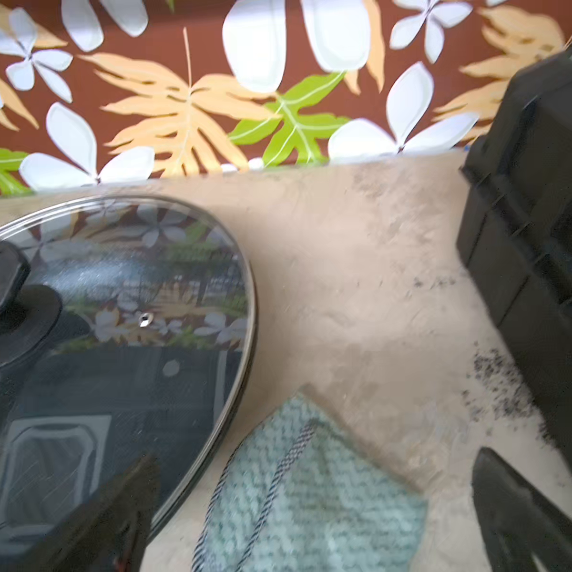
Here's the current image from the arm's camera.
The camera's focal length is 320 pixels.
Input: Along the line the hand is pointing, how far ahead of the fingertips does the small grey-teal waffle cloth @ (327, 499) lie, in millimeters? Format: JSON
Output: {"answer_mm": 77}
